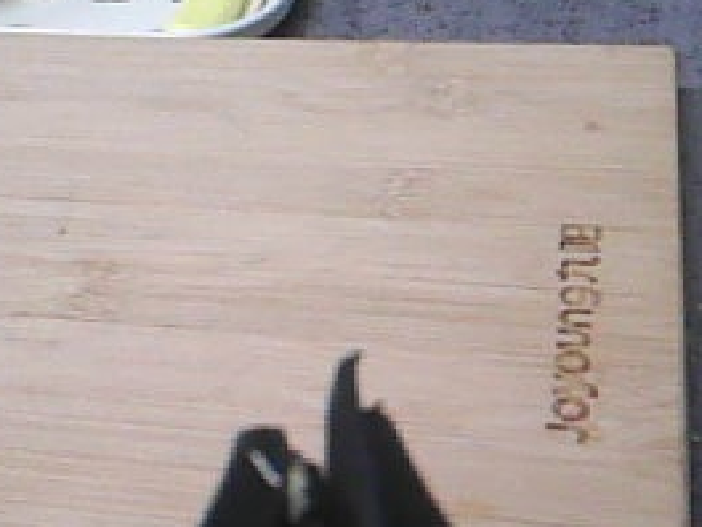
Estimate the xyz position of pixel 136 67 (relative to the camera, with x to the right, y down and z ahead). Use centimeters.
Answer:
(-6.6, -6.1, 40.1)

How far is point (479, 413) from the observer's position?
286mm

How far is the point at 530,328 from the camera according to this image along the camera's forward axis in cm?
30.4

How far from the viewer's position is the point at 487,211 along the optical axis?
33.7 cm

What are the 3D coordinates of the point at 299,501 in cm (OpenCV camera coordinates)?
(-0.4, 1.7, 9.8)

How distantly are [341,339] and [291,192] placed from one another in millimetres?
57

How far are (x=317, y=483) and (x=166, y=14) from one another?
1.214 feet

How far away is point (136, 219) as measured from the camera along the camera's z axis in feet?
1.133

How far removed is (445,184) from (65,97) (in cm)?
12.4

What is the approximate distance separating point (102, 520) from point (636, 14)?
0.255 m

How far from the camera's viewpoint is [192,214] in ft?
1.133

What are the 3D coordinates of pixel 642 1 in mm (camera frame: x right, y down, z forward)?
(98, -88, 440)

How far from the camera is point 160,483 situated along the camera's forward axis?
0.917 ft

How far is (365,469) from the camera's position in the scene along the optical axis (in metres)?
0.102

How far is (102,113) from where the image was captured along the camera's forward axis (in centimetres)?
38.4

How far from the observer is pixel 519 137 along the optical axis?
1.177 feet

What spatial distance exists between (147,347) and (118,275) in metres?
0.028
